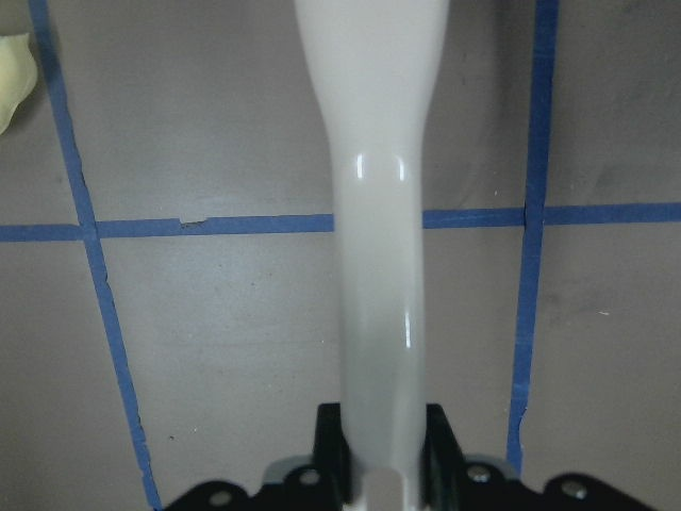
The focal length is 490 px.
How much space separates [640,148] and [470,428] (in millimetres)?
182

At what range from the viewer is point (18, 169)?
0.892ft

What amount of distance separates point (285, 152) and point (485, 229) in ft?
0.366

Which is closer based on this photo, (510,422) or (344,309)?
(344,309)

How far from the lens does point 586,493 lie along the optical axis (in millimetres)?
102

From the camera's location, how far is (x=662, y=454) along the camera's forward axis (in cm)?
29.6

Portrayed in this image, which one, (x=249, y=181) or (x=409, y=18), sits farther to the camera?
(x=249, y=181)

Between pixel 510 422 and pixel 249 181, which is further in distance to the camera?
pixel 510 422

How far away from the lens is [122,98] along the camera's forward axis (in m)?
0.253

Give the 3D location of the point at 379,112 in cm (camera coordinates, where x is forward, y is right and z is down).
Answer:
(12.7, 1.0, -3.7)

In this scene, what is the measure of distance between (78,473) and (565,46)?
0.400m

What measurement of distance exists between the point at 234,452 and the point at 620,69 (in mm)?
311

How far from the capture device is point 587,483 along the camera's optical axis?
10.4 centimetres

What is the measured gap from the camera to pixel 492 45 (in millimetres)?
228

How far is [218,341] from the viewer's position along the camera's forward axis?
298mm

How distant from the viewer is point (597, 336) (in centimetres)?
27.4

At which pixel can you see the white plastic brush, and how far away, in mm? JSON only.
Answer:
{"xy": [378, 267], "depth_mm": 131}

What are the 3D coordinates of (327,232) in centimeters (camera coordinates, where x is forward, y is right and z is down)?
(26.8, -0.8, -1.3)
